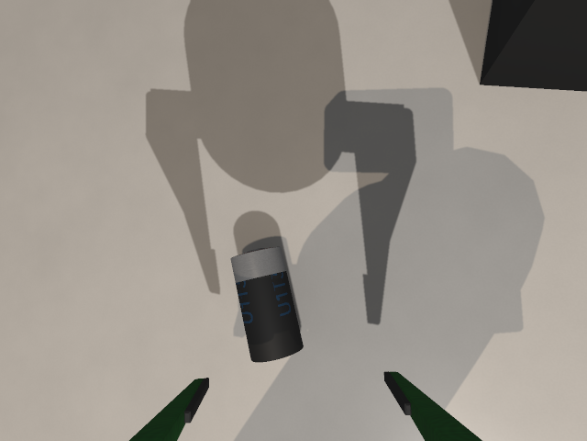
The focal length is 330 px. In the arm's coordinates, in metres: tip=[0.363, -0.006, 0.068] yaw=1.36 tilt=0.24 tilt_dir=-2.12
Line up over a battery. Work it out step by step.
Battery: pixel (266, 304)
Spot straight below the gripper: (309, 356)
Offset right in the image ≈ -0.015 m
Offset up in the image ≈ 0.030 m
Image right, in the arm's axes = (cos(yaw), sin(yaw)) = (cos(1.36), sin(1.36)) = (0.209, 0.978)
Image up, in the arm's axes = (-sin(yaw), cos(yaw)) = (-0.978, 0.209)
Move = offset right · image right + offset up · image up = -0.015 · (0.209, 0.978) + 0.030 · (-0.978, 0.209) = (-0.032, -0.008) m
Target = tip + move = (0.363, -0.006) + (-0.032, -0.008) = (0.331, -0.014) m
Length of the move = √((-0.032)² + (-0.008)²) = 0.033 m
Lined up to begin with (within 0.02 m)? 0.033 ≥ 0.02, so no
